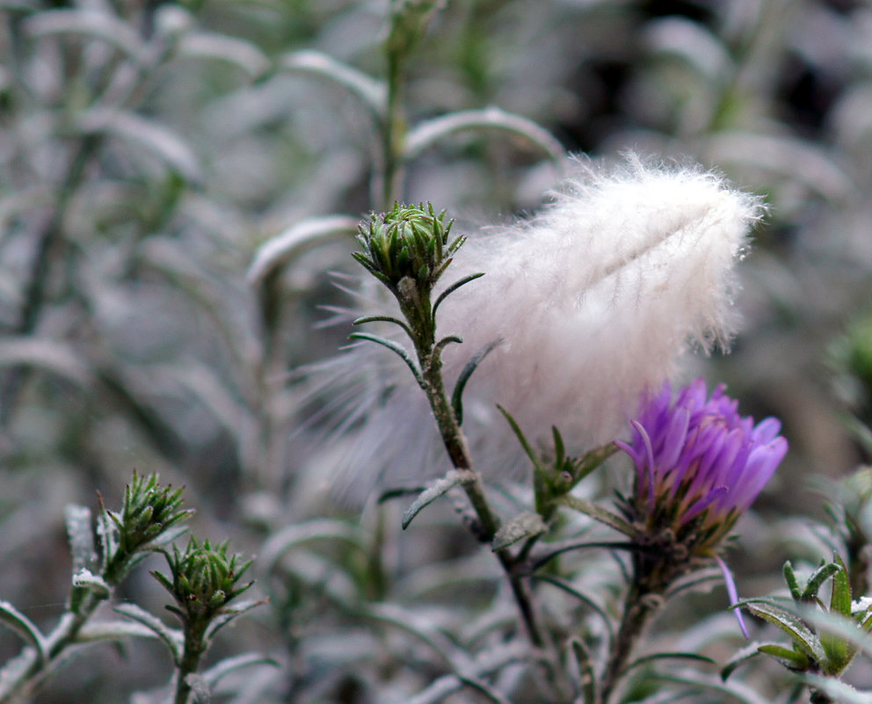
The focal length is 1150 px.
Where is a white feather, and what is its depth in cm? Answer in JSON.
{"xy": [556, 323], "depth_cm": 11.6}
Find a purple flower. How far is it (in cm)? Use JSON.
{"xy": [693, 479], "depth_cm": 11.4}
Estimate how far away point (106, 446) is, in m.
0.193
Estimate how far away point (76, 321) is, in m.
0.188
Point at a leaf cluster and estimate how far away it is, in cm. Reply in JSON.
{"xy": [202, 580], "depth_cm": 10.7}
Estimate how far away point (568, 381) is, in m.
0.118
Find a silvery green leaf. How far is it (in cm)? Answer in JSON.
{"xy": [483, 123], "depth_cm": 14.8}
